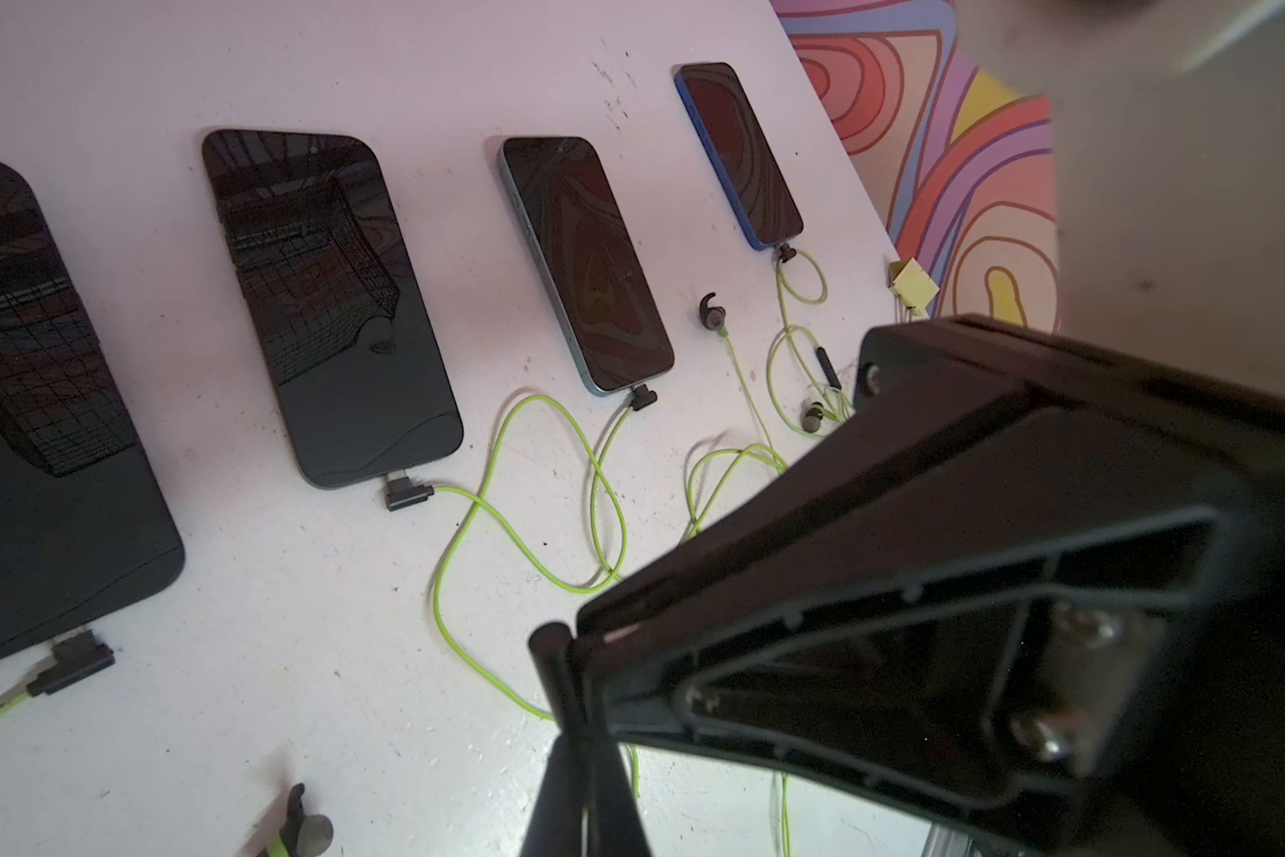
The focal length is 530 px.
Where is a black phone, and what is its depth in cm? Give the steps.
Pixel: (555, 176)
Endpoints: (541, 138), (635, 383)
Span in pixels = √((635 − 541)² + (383 − 138)²) = 262 px
Physical span ≈ 14.8 cm
Depth = focal length × physical span ÷ span in pixels = 530 × 14.8 ÷ 262 = 29.9 cm
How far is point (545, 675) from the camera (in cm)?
8.9
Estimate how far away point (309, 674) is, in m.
0.20
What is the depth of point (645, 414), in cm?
32.1
